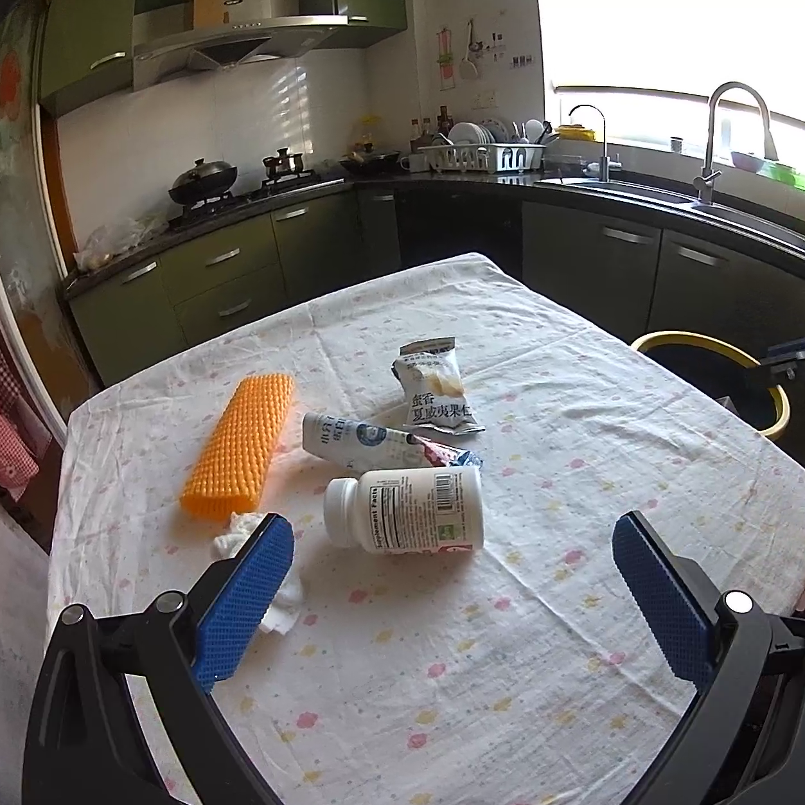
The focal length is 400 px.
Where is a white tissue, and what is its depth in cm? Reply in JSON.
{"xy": [282, 615], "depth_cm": 17.6}
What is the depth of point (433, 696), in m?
0.149
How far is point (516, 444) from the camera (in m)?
0.280
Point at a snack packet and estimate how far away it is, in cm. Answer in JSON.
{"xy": [424, 368], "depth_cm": 30.4}
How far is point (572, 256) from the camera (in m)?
0.915
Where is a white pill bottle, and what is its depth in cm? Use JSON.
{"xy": [399, 510], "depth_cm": 18.9}
